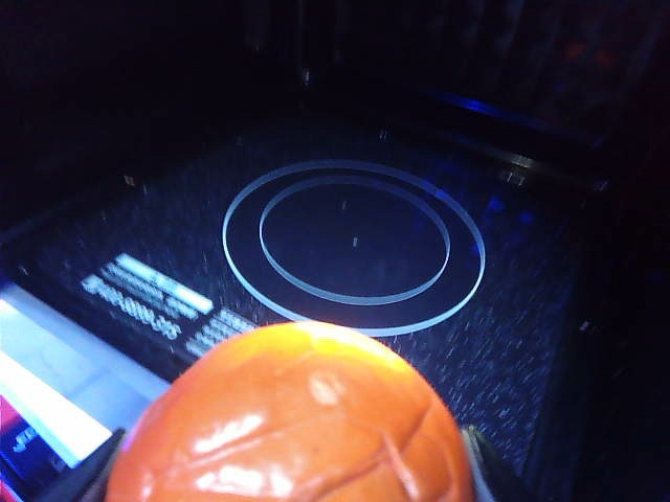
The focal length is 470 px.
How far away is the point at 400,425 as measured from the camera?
80 millimetres

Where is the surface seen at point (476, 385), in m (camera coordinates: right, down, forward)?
(0.064, 0.064, 0.224)

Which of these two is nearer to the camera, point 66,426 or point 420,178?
point 66,426

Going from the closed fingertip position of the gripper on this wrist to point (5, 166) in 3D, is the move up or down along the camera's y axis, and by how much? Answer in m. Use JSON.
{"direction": "up", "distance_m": 0.080}

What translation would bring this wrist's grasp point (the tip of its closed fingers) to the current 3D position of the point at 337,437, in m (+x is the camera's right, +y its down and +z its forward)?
(0.008, -0.008, -0.022)

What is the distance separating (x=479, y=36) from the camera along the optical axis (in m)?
0.36

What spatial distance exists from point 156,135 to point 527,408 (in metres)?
0.28

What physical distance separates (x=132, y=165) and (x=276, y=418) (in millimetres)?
284

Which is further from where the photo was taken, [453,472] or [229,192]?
[229,192]

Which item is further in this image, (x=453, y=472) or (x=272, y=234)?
(x=272, y=234)

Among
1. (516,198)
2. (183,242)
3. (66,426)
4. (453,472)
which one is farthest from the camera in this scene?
(516,198)

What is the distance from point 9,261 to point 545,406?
27.7 cm

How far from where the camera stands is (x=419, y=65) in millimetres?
391

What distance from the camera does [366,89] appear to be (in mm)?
413

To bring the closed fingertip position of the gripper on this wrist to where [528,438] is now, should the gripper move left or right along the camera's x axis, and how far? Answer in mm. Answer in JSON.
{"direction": "right", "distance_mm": 89}

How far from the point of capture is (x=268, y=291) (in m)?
0.26

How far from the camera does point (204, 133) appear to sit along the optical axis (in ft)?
1.19

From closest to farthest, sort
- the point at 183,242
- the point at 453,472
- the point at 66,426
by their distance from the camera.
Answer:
the point at 453,472 → the point at 66,426 → the point at 183,242

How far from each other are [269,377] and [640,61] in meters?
0.35

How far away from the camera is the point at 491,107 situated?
382mm

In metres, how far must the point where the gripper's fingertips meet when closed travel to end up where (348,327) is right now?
0.15

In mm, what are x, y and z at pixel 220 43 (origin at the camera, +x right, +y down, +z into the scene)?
(-91, -156, 361)

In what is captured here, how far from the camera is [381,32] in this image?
390 mm

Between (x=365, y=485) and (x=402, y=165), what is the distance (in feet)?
1.03

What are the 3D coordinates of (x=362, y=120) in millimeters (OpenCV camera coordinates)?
(19, -110, 406)

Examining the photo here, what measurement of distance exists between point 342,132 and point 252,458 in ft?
1.12

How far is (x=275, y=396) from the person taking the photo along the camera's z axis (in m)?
0.08
